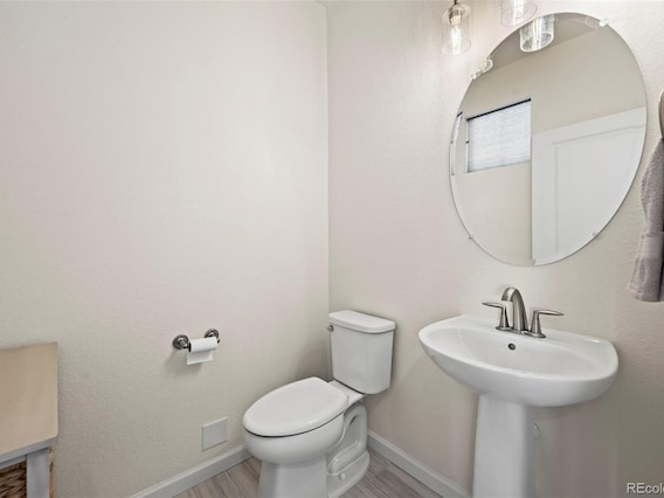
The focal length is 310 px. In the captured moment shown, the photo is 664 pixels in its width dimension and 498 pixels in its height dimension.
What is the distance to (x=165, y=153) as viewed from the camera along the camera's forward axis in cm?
137

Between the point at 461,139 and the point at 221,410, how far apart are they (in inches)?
67.0

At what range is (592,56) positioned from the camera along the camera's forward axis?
101 cm

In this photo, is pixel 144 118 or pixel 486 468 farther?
pixel 144 118

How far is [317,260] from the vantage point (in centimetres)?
193

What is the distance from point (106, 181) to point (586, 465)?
6.60ft

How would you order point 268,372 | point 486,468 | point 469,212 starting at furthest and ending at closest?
point 268,372 > point 469,212 > point 486,468

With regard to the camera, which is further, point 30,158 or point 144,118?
point 144,118

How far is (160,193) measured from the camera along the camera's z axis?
1.37 metres

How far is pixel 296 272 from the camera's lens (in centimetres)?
182

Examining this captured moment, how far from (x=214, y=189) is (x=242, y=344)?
799 millimetres

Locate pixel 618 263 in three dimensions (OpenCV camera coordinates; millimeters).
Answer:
(870, 45, 953)

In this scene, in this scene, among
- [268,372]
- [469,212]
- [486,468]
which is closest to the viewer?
[486,468]

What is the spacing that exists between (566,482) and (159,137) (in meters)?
2.04

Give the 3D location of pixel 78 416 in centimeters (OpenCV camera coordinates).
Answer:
(-98, 65, 119)

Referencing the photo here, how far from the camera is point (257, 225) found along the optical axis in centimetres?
166

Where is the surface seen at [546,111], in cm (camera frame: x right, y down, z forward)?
(76, -49, 111)

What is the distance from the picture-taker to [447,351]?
0.97 metres

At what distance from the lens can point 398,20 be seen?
1.55 m

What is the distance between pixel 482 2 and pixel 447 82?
0.96ft

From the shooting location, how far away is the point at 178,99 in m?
1.40

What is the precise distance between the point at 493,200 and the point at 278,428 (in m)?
1.22

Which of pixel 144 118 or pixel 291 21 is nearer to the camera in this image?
pixel 144 118
